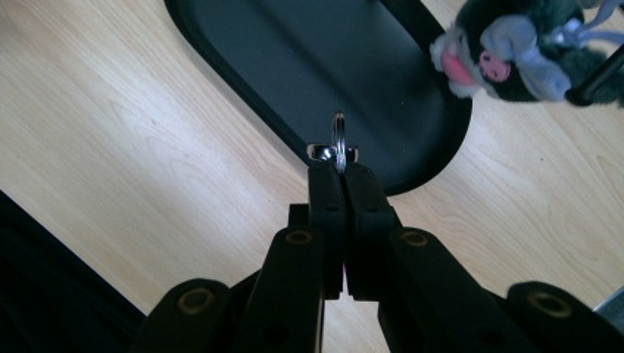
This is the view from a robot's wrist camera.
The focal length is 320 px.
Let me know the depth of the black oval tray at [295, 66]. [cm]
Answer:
About 28.5cm from the camera.
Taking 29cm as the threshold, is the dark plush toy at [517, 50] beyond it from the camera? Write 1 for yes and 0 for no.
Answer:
0
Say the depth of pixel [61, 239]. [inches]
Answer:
The depth is 12.3in.
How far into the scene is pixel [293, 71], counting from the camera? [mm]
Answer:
Pixel [293, 71] sits about 285mm away.
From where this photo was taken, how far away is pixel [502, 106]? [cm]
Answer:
29.3cm from the camera.
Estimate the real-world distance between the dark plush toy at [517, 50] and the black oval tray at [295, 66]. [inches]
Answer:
Approximately 7.0in.
